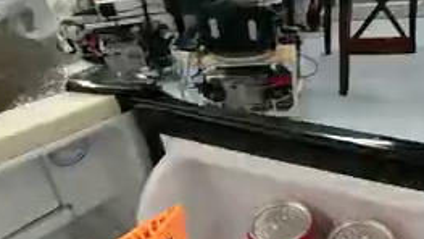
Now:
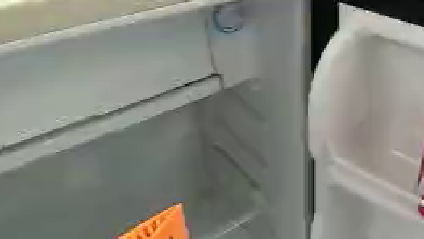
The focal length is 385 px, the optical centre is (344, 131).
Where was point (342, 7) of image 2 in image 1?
[162, 137]
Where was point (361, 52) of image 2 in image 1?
[184, 176]
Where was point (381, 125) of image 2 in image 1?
[224, 231]
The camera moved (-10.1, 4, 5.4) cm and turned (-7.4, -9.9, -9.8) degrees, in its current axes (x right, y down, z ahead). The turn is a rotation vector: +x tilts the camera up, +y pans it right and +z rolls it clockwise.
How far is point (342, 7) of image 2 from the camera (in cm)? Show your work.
Same point in image 1: (162, 137)
Lens distortion: small
Corrected for the turn = (162, 137) rotated by (7.4, 9.9, 9.8) degrees = (242, 64)
Parallax in x = 242 - 342 = -100 px
Pixels from centre = 242 - 344 = -102 px
Depth = (focal length · move right - pixels from centre · move ahead) / parallax = (385 · (-10.1) - (-102) · 5.4) / (-100) = (-3888.5 - (-550.8)) / (-100) = -3337.7 / (-100) = 33.4 cm
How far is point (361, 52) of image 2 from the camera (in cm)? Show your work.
Same point in image 1: (184, 176)
Lens distortion: small
Corrected for the turn = (184, 176) rotated by (7.4, 9.9, 9.8) degrees = (257, 104)
Parallax in x = 257 - 361 = -104 px
Pixels from centre = 257 - 344 = -87 px
Depth = (focal length · move right - pixels from centre · move ahead) / parallax = (385 · (-10.1) - (-87) · 5.4) / (-104) = (-3888.5 - (-469.8)) / (-104) = -3418.7 / (-104) = 32.9 cm
